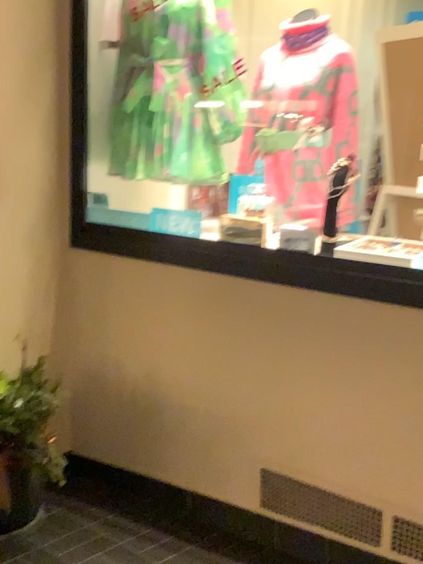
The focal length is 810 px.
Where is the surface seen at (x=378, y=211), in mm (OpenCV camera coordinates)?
(787, -331, 3900)

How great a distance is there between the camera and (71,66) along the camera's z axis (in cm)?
315

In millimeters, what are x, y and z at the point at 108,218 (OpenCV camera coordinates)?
(-414, -253, 3269)

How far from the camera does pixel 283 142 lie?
3.13 m

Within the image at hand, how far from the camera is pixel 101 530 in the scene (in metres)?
2.89

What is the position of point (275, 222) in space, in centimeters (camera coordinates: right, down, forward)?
(25, -22, 313)

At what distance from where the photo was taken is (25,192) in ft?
10.4

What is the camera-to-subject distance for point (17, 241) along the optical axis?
3.16 metres

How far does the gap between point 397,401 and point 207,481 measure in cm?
86

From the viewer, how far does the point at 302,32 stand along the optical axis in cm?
316

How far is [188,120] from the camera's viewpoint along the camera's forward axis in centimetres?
303

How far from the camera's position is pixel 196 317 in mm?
2810

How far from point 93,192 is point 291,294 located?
1136 mm

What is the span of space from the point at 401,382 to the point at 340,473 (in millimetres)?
374

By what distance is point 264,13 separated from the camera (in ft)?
12.9
